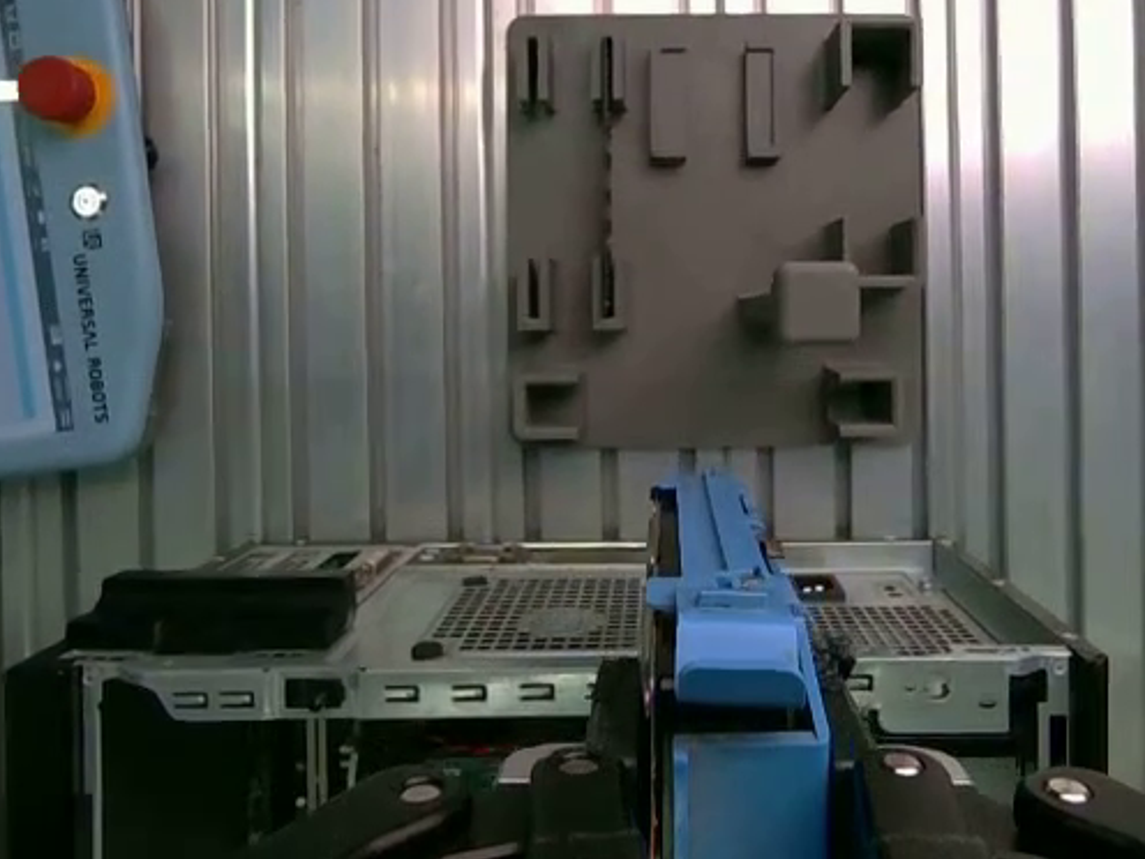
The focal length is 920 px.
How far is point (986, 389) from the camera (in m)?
0.466
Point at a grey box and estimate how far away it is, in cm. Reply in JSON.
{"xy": [714, 174], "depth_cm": 45.4}
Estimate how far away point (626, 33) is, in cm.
45.5
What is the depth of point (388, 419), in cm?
46.2
